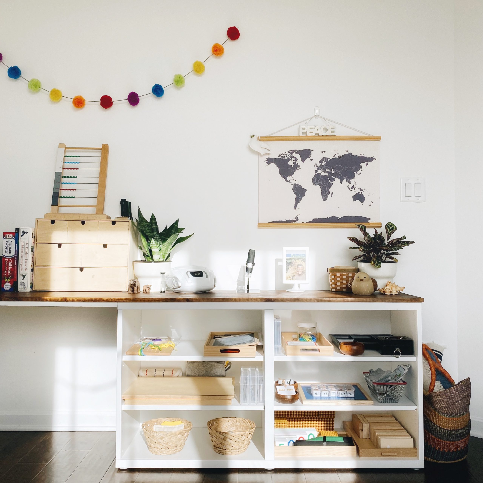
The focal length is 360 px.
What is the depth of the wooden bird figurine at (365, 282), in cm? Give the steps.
Endpoints: (349, 283), (377, 283)
Physical size ≈ 15.2 cm
Apparent size = 377 − 349 = 28 px
Depth = focal length × physical size ÷ apparent size = 360 × 15.2 ÷ 28 = 195.4 cm
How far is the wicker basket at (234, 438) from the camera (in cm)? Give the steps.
Endpoints: (207, 425), (255, 425)
Physical size ≈ 24.9 cm
Apparent size = 255 − 207 = 48 px
Depth = focal length × physical size ÷ apparent size = 360 × 24.9 ÷ 48 = 186.8 cm
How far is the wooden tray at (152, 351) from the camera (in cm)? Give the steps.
Endpoints: (128, 349), (173, 350)
Physical size ≈ 23.5 cm
Apparent size = √((173 − 128)² + (350 − 349)²) = 45 px
Depth = focal length × physical size ÷ apparent size = 360 × 23.5 ÷ 45 = 188.0 cm
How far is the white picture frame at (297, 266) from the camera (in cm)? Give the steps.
Endpoints: (295, 246), (295, 292)
Physical size ≈ 26.9 cm
Apparent size = 292 − 246 = 46 px
Depth = focal length × physical size ÷ apparent size = 360 × 26.9 ÷ 46 = 210.5 cm
